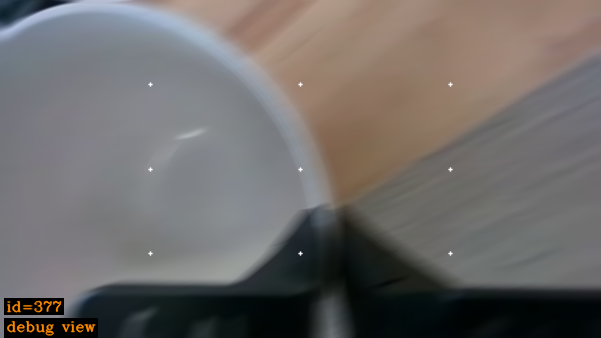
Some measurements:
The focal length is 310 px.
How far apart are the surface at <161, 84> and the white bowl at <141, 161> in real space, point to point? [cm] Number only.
4.2
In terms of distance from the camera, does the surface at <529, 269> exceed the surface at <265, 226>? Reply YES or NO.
YES.
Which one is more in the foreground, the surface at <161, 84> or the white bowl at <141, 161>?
surface at <161, 84>
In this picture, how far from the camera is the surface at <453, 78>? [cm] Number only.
16.2
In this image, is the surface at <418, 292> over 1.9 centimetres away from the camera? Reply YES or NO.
YES.
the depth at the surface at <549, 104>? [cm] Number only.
15.3
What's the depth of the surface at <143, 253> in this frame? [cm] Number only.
15.1
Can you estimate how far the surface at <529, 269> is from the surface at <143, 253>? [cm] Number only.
20.4
